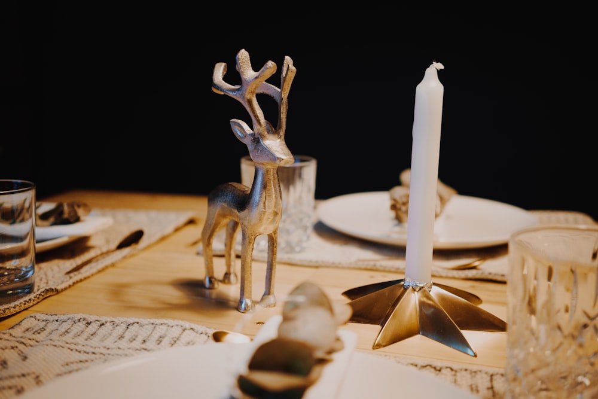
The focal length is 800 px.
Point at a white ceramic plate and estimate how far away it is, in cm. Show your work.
Pixel: (448, 225)
Edges: (319, 215), (536, 224)
Apparent size = √((536 − 319)² + (224 − 215)²) = 217 px
True size ≈ 25.8 cm
Distance from the camera = focal length × true size / apparent size = 800 × 25.8 / 217 = 95.1 cm
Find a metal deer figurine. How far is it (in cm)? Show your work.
Pixel: (264, 186)
Edges: (239, 310), (266, 62)
Apparent size = √((266 − 239)² + (310 − 62)²) = 249 px
True size ≈ 20.3 cm
Distance from the camera = focal length × true size / apparent size = 800 × 20.3 / 249 = 65.2 cm
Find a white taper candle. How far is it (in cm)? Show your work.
Pixel: (424, 177)
Edges: (417, 283), (433, 62)
Apparent size = √((433 − 417)² + (283 − 62)²) = 222 px
True size ≈ 18.1 cm
Distance from the camera = focal length × true size / apparent size = 800 × 18.1 / 222 = 65.2 cm
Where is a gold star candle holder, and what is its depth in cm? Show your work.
Pixel: (420, 312)
Edges: (342, 294), (505, 324)
Apparent size = √((505 − 342)² + (324 − 294)²) = 166 px
True size ≈ 13.3 cm
Distance from the camera = focal length × true size / apparent size = 800 × 13.3 / 166 = 64.1 cm
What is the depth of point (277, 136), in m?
0.642
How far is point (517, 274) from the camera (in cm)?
50.8
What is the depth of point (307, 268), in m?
0.793
